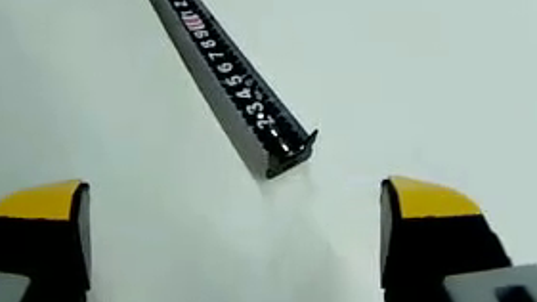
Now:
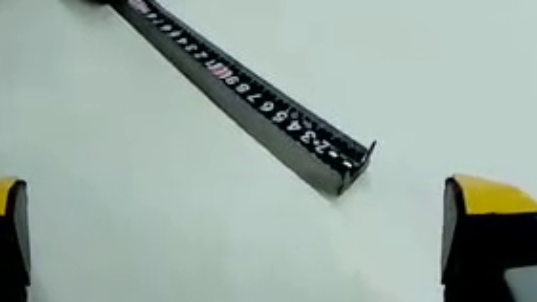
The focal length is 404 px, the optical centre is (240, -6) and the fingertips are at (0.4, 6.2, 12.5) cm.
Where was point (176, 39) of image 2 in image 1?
out of view
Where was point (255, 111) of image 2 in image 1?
[210, 70]
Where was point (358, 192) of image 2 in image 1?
[292, 179]
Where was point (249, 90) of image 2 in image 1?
[213, 47]
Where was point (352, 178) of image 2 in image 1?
[285, 165]
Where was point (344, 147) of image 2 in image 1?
[286, 129]
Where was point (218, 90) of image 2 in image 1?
[185, 42]
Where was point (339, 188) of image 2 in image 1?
[267, 171]
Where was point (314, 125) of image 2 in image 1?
[264, 97]
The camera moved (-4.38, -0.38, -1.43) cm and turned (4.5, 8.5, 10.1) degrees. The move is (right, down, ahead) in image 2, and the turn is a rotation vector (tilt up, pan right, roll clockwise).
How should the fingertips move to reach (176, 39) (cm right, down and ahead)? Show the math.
Same point in image 1: out of view, so can't triangulate
Depth ~ 26.3 cm
Right of the camera = (x - centre x) * depth / focal length = (176 - 240) * 26.3 / 404 = -4.2 cm
Down from the camera = (y - centre y) * depth / focal length = (39 - (-6)) * 26.3 / 404 = 2.9 cm
From the fingertips = (right, down, depth) - fingertips = (-4.2, 2.9, 26.3) - (0.4, 6.2, 12.5) = (-4.6, -3.3, 13.8) cm
Between the fingers? no
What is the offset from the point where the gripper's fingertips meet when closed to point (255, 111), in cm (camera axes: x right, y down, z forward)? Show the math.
Same point in image 1: (210, 70)
Lens distortion: small
With the camera's turn undone = (210, 70) rotated by (-4.5, -8.5, -10.1) degrees = (165, 115)
Shift in x = 165 - 255 = -90 px
Pixels from centre = 165 - 240 = -75 px
Depth = (focal length * move right - pixels from centre * move ahead) / shift = (404 * (-4.38) - (-75) * (-1.43)) / (-90) = (-1769.52 - 107.25) / (-90) = -1876.77 / (-90) = 20.9 cm
Right of the camera ~ 0.8 cm
Down from the camera ~ 6.3 cm
From the fingertips = (right, down, depth) - fingertips = (0.8, 6.3, 20.9) - (0.4, 6.2, 12.5) = (0.4, 0.1, 8.4) cm
Between the fingers? no
